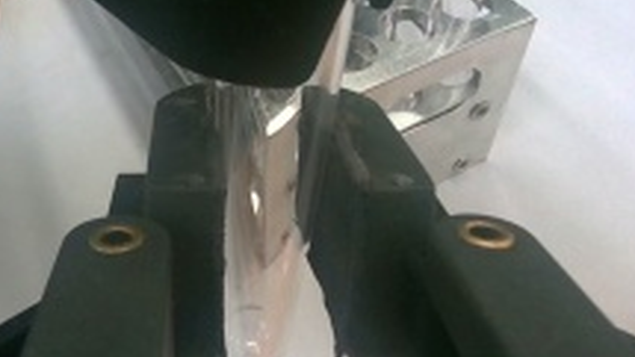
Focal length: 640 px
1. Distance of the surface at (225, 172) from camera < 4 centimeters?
No.
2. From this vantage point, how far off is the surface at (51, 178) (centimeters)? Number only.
26.5
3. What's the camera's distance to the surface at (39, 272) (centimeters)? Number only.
23.7
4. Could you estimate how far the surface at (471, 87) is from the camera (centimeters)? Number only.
23.3
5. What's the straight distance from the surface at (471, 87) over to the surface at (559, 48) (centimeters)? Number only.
10.8
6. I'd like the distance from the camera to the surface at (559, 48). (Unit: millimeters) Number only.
319
